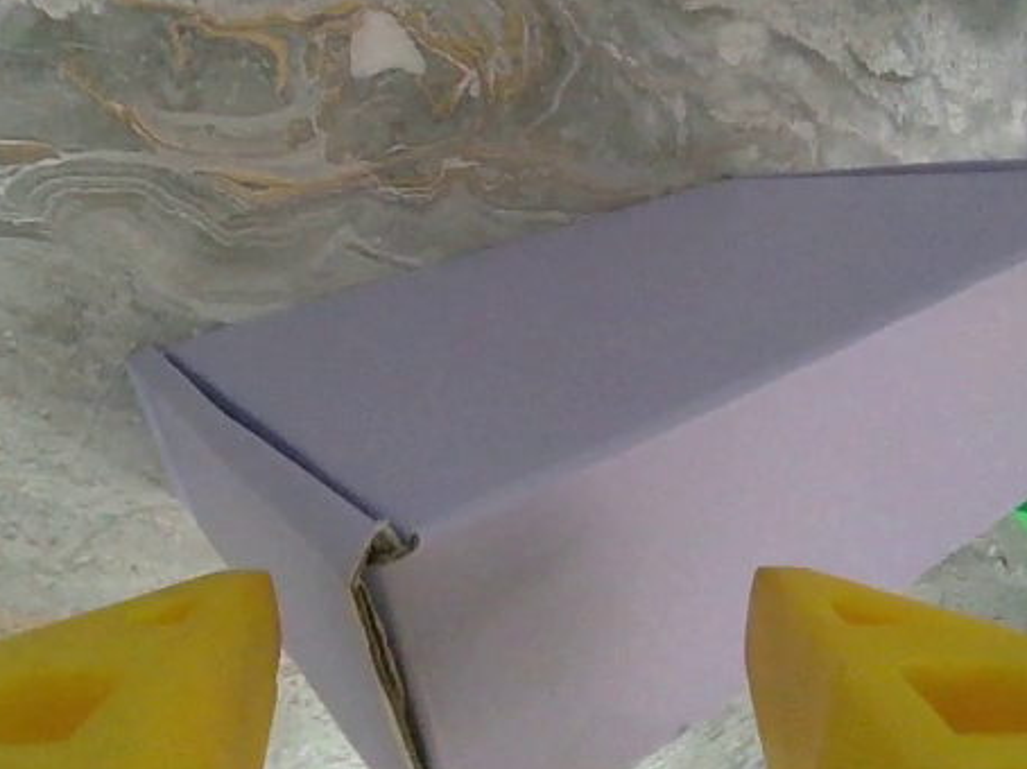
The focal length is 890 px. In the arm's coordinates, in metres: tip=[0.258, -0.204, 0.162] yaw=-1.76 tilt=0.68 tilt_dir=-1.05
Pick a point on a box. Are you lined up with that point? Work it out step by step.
Box: pixel (514, 467)
Where the gripper would land if it went straight down: (485, 604)
Offset right in the image ≈ 0.008 m
Offset up in the image ≈ 0.013 m
Image right, in the arm's axes = (cos(yaw), sin(yaw)) = (cos(-1.76), sin(-1.76)) = (-0.188, -0.982)
Image up, in the arm's axes = (-sin(yaw), cos(yaw)) = (0.982, -0.188)
Move = offset right · image right + offset up · image up = 0.008 · (-0.188, -0.982) + 0.013 · (0.982, -0.188) = (0.011, -0.010) m
New position = tip + move = (0.258, -0.204) + (0.011, -0.010) = (0.269, -0.214) m
Distance to move = √(0.011² + (-0.010)²) = 0.015 m
Lined up (within 0.02 m)? 0.015 < 0.02, so yes
